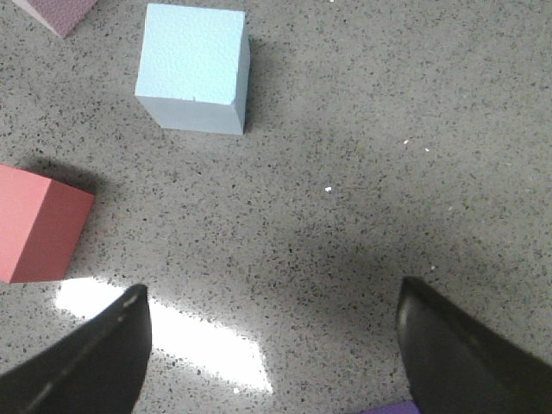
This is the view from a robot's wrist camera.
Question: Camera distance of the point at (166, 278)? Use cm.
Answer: Depth: 29.2 centimetres.

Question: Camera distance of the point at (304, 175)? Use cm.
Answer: Depth: 30.3 centimetres.

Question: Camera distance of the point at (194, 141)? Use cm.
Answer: Depth: 30.7 centimetres.

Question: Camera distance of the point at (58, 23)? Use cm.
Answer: Depth: 30.6 centimetres.

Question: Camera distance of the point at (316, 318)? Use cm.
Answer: Depth: 28.7 centimetres.

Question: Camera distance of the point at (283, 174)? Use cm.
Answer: Depth: 30.3 centimetres.

